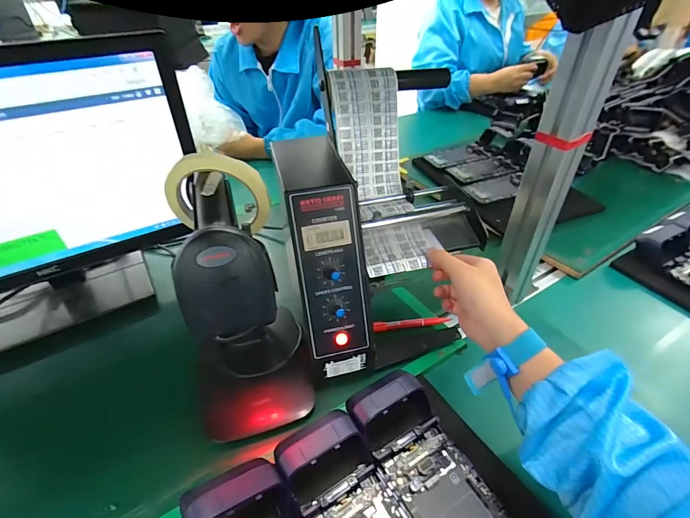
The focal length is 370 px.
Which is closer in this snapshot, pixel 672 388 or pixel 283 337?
pixel 283 337

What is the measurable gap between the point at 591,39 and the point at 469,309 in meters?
0.268

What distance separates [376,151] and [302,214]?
0.504 feet

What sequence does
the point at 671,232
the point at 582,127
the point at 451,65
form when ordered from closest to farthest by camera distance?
1. the point at 582,127
2. the point at 671,232
3. the point at 451,65

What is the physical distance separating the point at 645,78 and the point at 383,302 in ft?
3.692

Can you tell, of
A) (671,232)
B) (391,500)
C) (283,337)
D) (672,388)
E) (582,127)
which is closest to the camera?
(391,500)

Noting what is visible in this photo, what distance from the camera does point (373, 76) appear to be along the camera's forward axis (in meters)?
0.438

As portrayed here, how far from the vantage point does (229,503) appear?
11.54 inches

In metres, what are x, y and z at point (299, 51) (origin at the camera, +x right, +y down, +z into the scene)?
(-0.120, -0.545, 0.972)

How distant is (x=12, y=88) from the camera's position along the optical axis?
1.207 ft

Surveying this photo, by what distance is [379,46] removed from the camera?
7.589 ft

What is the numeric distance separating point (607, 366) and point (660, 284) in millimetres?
424

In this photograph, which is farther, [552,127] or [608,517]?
[552,127]

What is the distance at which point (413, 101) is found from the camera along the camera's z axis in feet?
5.204

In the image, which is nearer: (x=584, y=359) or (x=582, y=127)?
(x=584, y=359)

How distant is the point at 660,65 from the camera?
1099 mm

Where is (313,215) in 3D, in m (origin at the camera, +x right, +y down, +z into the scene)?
(-0.030, -0.043, 0.361)

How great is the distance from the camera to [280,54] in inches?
38.26

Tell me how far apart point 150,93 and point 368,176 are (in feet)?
0.885

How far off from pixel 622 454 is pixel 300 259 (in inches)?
11.72

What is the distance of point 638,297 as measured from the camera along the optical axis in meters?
0.587

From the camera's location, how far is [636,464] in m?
0.246

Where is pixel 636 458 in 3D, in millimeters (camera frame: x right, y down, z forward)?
(201, 138, 250)
